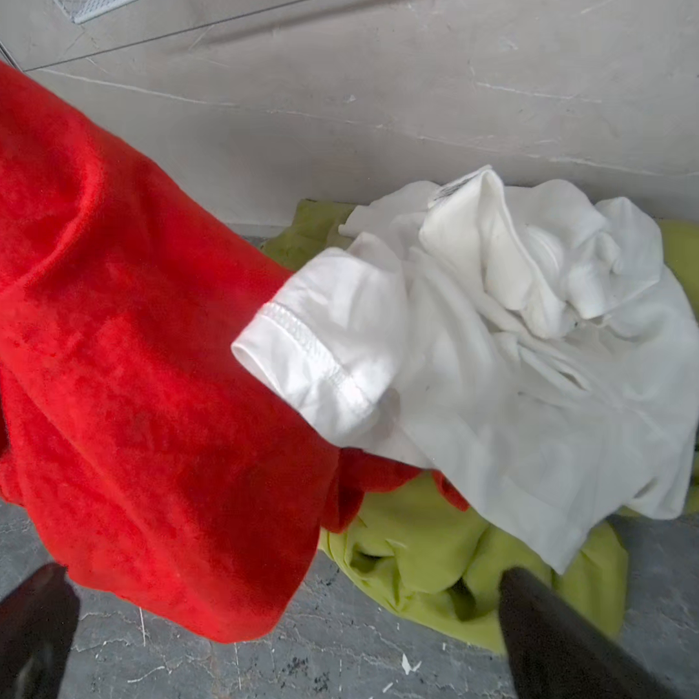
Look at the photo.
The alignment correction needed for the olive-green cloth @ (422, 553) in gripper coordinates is 80 millimetres to the right and 129 millimetres down.
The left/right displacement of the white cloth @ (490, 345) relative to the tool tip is 108 millimetres to the right.
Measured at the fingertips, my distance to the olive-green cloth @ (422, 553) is 186 millimetres.
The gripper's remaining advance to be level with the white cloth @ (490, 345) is 135 millimetres.
